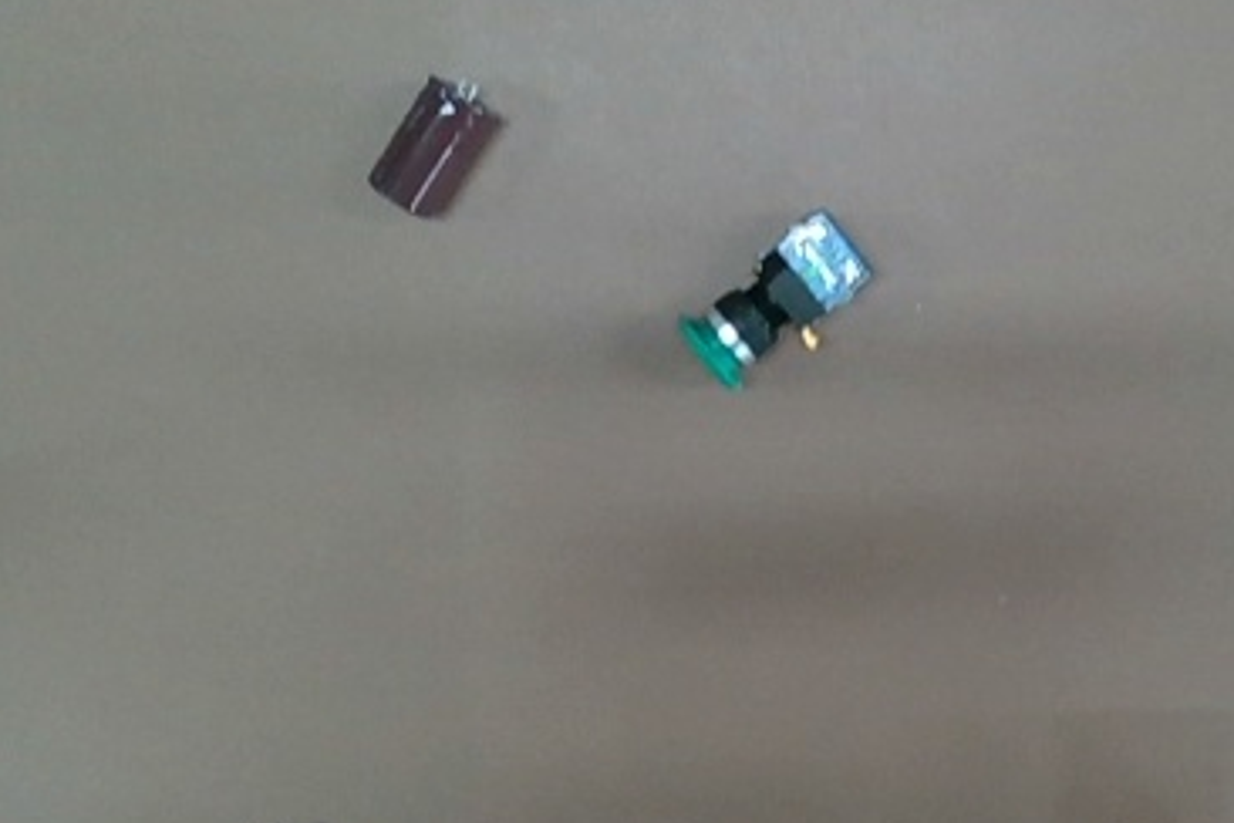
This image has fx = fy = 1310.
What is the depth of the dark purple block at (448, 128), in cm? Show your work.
Actual size ≈ 5.6 cm
Edges: (399, 203), (475, 88)
Size in the image = √((475 - 399)² + (203 - 88)²) = 138 px
Distance = focal length · actual size / size in the image = 1310 · 5.6 / 138 = 53.2 cm
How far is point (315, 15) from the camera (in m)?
0.531
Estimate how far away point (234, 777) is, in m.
0.587
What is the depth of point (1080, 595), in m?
0.578
